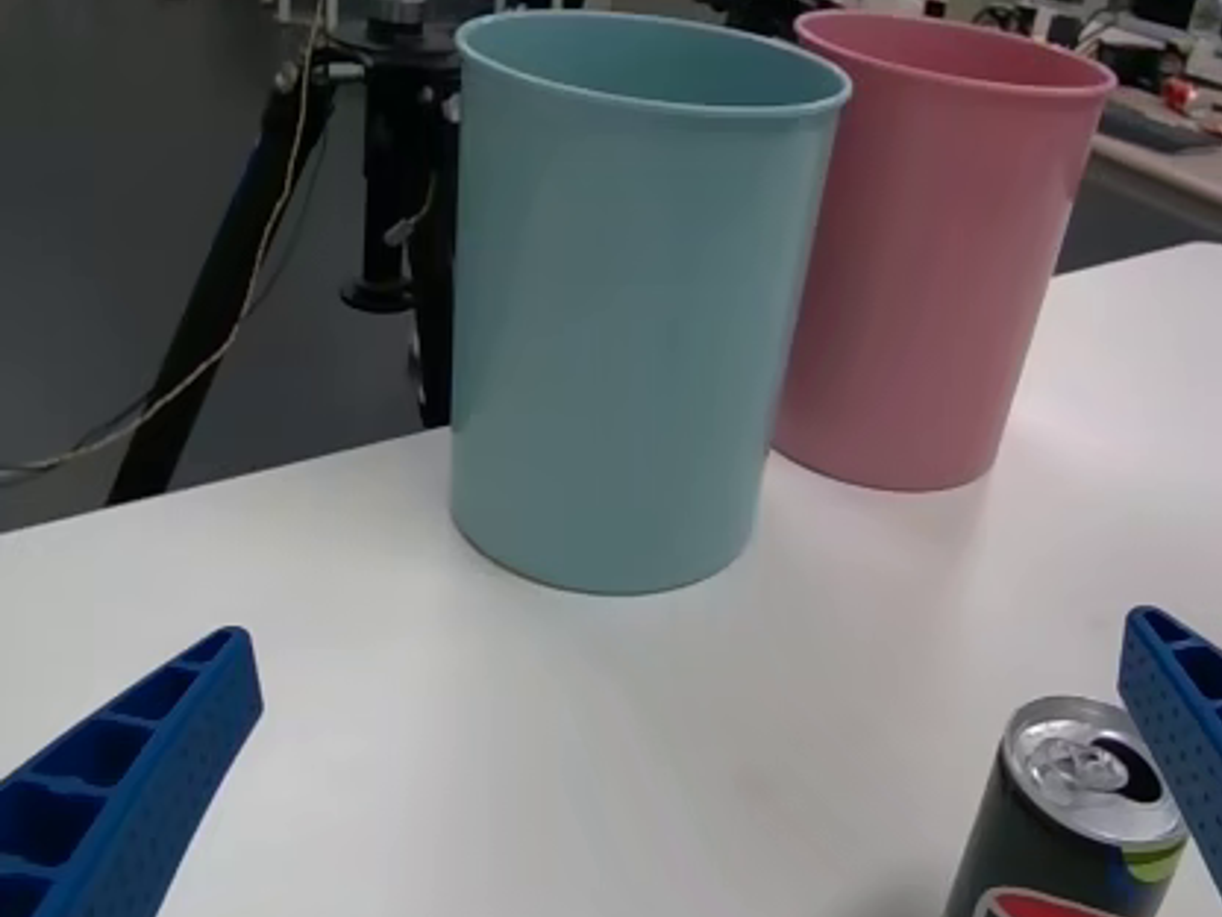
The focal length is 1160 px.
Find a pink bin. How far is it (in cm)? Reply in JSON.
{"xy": [929, 248], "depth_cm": 55.4}
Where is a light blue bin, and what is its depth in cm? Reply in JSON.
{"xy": [624, 298], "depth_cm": 44.0}
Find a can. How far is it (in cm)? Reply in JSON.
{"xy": [1056, 894], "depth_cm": 29.8}
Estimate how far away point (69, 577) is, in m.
0.467
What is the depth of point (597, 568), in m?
0.500
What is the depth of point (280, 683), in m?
0.432
